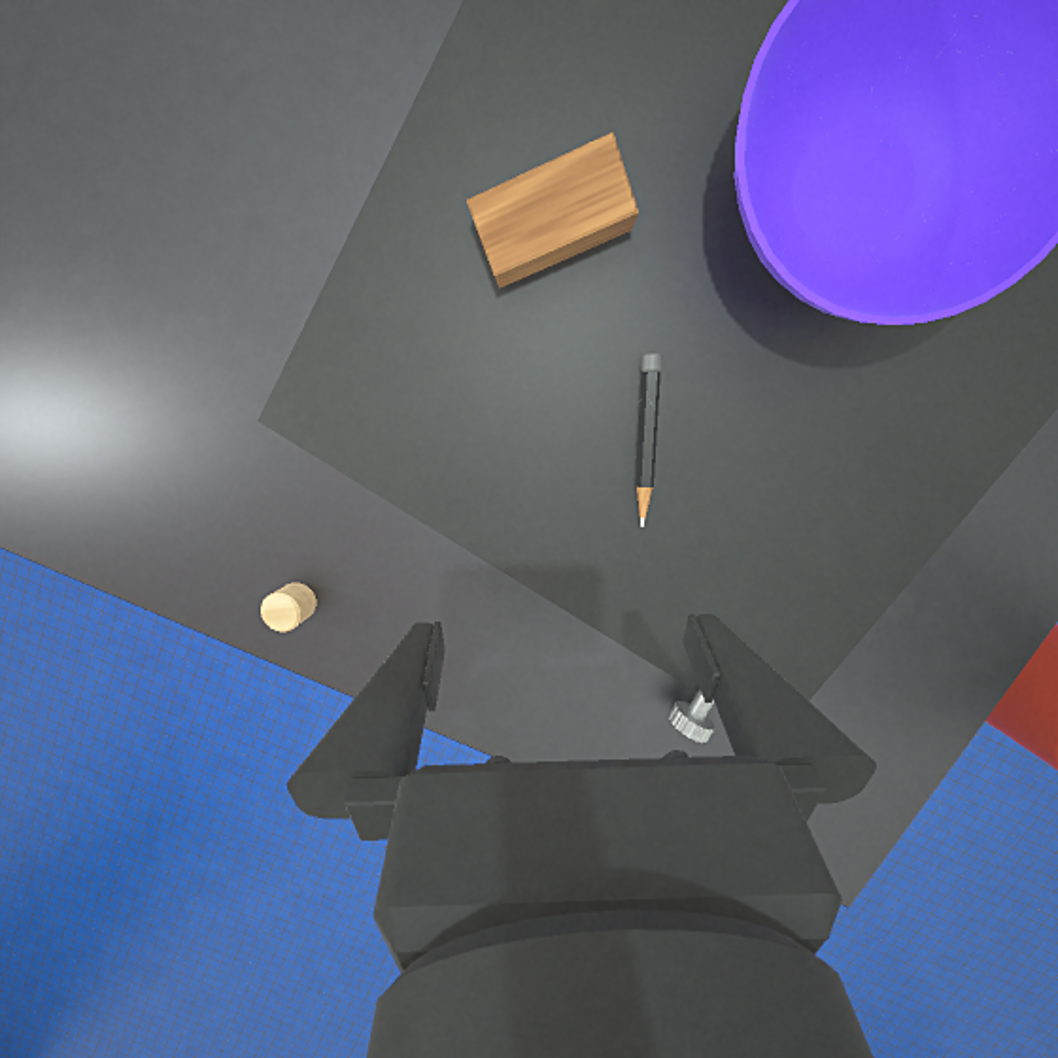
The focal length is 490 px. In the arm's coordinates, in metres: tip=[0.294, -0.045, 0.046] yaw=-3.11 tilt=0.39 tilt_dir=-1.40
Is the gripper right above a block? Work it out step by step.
Block: at (554, 210)
Spot straight below the gripper: (559, 538)
Offset right in the picture ≈ 0.000 m
Offset up in the picture ≈ 0.155 m
Picture right, in the arm's axes = (cos(yaw), sin(yaw)) = (cos(-3.11), sin(-3.11)) = (-1.000, -0.032)
Picture up, in the arm's axes = (-sin(yaw), cos(yaw)) = (0.032, -1.000)
Move = offset right × picture right + offset up × picture up = 0.000 × (-1.000, -0.032) + 0.155 × (0.032, -1.000) = (0.005, -0.155) m
New position = tip + move = (0.294, -0.045) + (0.005, -0.155) = (0.299, -0.200) m
Distance to move = √(0.005² + (-0.155)²) = 0.155 m
Lined up (within 0.02 m)? 0.155 ≥ 0.02, so no
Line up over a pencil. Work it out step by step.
Pencil: at (647, 429)
Spot straight below the gripper: (559, 538)
Offset right in the picture ≈ 0.045 m
Offset up in the picture ≈ 0.058 m
Picture right, in the arm's axes = (cos(yaw), sin(yaw)) = (cos(-3.11), sin(-3.11)) = (-1.000, -0.032)
Picture up, in the arm's axes = (-sin(yaw), cos(yaw)) = (0.032, -1.000)
Move = offset right × picture right + offset up × picture up = 0.045 × (-1.000, -0.032) + 0.058 × (0.032, -1.000) = (-0.043, -0.059) m
New position = tip + move = (0.294, -0.045) + (-0.043, -0.059) = (0.251, -0.104) m
Distance to move = √((-0.043)² + (-0.059)²) = 0.073 m
Lined up before moving (within 0.02 m)? 0.073 ≥ 0.02, so no
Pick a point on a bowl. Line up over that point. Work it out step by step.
Bowl: at (902, 153)
Spot straight below the gripper: (559, 538)
Offset right in the picture ≈ 0.159 m
Offset up in the picture ≈ 0.178 m
Picture right, in the arm's axes = (cos(yaw), sin(yaw)) = (cos(-3.11), sin(-3.11)) = (-1.000, -0.032)
Picture up, in the arm's axes = (-sin(yaw), cos(yaw)) = (0.032, -1.000)
Move = offset right × picture right + offset up × picture up = 0.159 × (-1.000, -0.032) + 0.178 × (0.032, -1.000) = (-0.153, -0.183) m
New position = tip + move = (0.294, -0.045) + (-0.153, -0.183) = (0.141, -0.228) m
Distance to move = √((-0.153)² + (-0.183)²) = 0.239 m
Lined up before moving (within 0.02 m)? 0.239 ≥ 0.02, so no
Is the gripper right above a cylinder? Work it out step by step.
Cylinder: at (288, 607)
Spot straight below the gripper: (559, 538)
Offset right in the picture ≈ -0.147 m
Offset up in the picture ≈ -0.031 m
Picture right, in the arm's axes = (cos(yaw), sin(yaw)) = (cos(-3.11), sin(-3.11)) = (-1.000, -0.032)
Picture up, in the arm's axes = (-sin(yaw), cos(yaw)) = (0.032, -1.000)
Move = offset right × picture right + offset up × picture up = -0.147 × (-1.000, -0.032) + (-0.031) × (0.032, -1.000) = (0.146, 0.036) m
New position = tip + move = (0.294, -0.045) + (0.146, 0.036) = (0.440, -0.009) m
Distance to move = √(0.146² + 0.036²) = 0.150 m
Lined up (within 0.02 m)? 0.150 ≥ 0.02, so no
